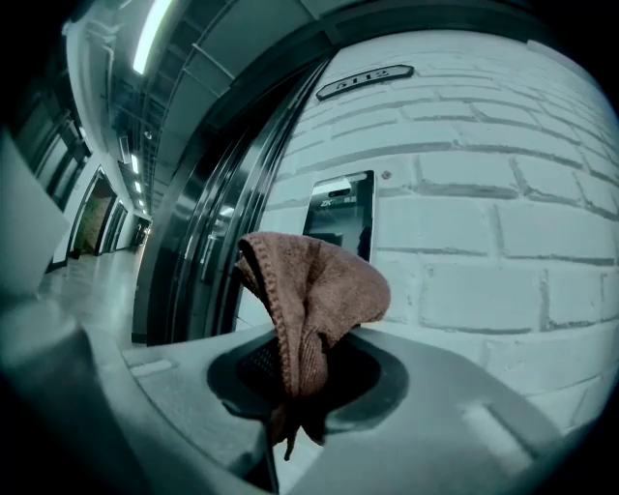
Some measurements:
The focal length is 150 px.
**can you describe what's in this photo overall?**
a gripper is holding a bunched brown cloth in front of a white brick wall. there's a dark panel on the wall and a sign above it, next to a dark-framed doorway. on the left, a long hallway with ceiling lights stretches away.

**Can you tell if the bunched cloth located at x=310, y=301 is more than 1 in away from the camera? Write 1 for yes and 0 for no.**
1

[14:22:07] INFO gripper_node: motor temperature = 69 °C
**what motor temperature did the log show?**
69 °C

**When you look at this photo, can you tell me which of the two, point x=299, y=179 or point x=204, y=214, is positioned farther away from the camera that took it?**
Point x=204, y=214

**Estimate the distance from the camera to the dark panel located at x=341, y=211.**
5.4 in

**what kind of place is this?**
an indoor hallway by a white brick wall

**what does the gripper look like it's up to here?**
it's holding up a brown cloth near a wall-mounted panel, maybe to wipe it.

